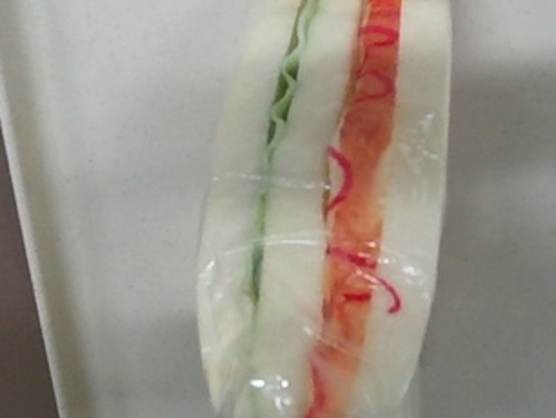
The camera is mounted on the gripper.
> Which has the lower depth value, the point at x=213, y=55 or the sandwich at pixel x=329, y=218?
sandwich at pixel x=329, y=218
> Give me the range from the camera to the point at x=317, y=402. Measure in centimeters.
12.1
